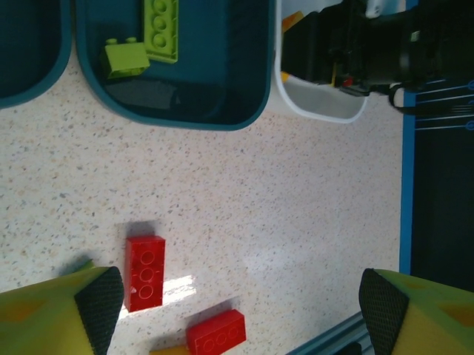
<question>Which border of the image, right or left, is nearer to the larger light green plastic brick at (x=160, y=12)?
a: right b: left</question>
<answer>b: left</answer>
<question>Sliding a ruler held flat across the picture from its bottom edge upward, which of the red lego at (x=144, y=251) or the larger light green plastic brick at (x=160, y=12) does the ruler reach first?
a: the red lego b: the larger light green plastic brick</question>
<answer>a: the red lego</answer>
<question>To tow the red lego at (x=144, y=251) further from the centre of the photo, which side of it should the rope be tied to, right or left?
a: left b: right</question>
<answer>a: left</answer>
